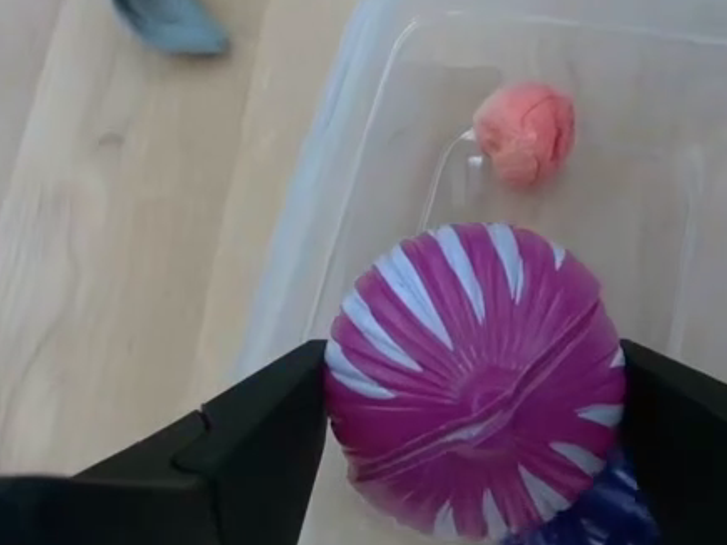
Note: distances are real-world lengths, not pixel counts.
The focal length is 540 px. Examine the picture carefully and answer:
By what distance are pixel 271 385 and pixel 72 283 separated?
148 mm

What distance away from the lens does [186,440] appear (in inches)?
2.67

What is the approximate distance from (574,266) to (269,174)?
129 mm

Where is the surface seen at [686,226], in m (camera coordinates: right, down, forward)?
(0.096, -0.014, 0.151)

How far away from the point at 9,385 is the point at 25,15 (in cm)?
15.4

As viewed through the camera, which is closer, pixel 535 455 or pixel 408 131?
pixel 535 455

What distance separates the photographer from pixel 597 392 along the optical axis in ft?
0.265

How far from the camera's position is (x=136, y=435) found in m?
0.182

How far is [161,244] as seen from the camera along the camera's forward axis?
0.647 ft

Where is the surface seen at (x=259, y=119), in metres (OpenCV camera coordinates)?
(-0.037, -0.055, 0.200)

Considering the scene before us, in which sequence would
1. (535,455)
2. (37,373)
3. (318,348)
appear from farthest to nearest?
(37,373) → (318,348) → (535,455)

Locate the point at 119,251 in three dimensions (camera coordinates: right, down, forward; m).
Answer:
(-0.085, -0.007, 0.201)

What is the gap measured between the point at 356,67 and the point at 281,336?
98 millimetres

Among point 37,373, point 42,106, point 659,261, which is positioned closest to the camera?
point 659,261

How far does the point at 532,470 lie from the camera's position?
3.12 inches

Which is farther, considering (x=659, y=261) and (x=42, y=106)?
(x=42, y=106)

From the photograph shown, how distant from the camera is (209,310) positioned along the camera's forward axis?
186 millimetres

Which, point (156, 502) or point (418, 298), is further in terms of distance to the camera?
point (418, 298)

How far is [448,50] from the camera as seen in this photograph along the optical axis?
187 millimetres

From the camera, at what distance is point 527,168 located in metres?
0.154

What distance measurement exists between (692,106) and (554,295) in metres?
0.120

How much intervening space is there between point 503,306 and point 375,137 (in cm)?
11.6

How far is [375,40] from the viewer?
19.5cm
